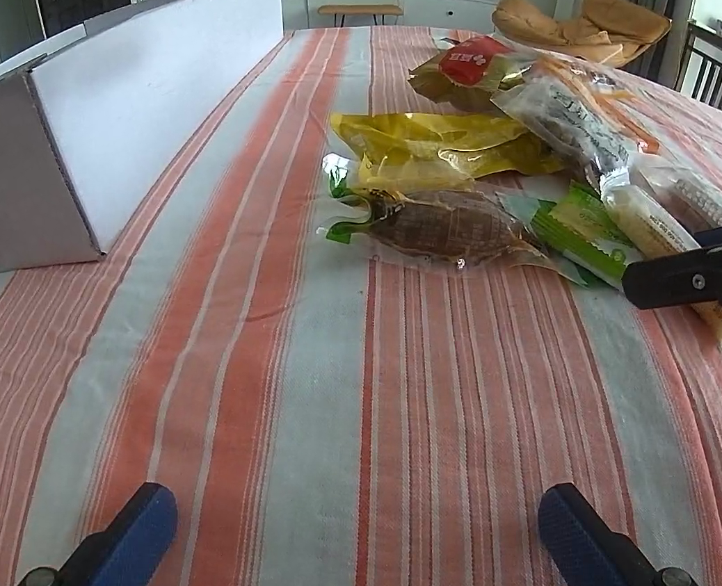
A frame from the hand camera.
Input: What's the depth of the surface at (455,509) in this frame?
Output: 103 millimeters
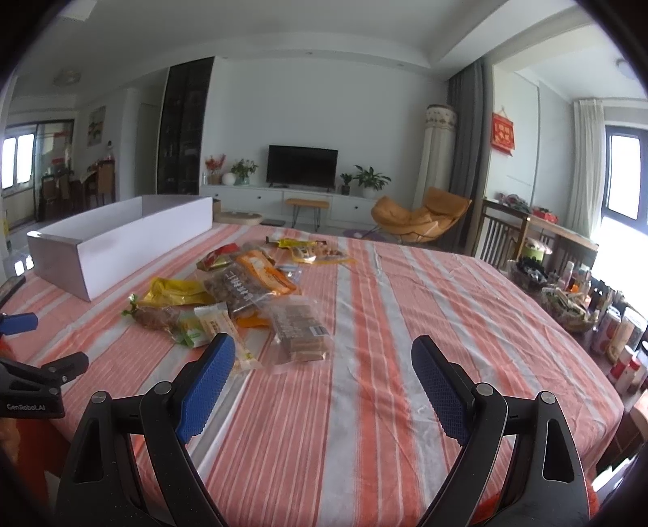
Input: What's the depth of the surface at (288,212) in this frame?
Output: 2975 millimeters
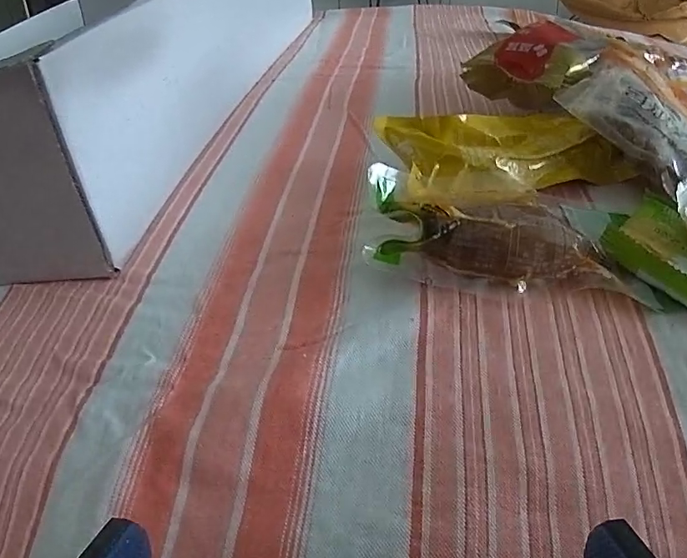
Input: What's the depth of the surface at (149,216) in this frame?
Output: 234 millimeters
